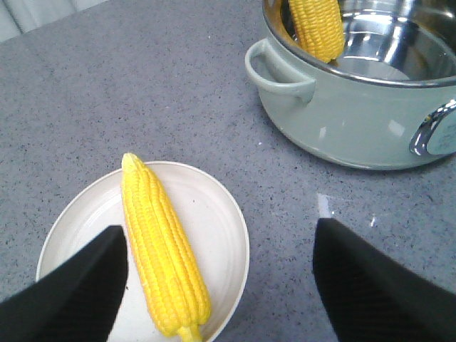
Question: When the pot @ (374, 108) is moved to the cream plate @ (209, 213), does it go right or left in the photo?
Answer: left

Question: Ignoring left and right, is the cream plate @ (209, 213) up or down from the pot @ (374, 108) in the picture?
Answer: down

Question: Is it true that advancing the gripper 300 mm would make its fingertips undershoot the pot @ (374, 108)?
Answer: no

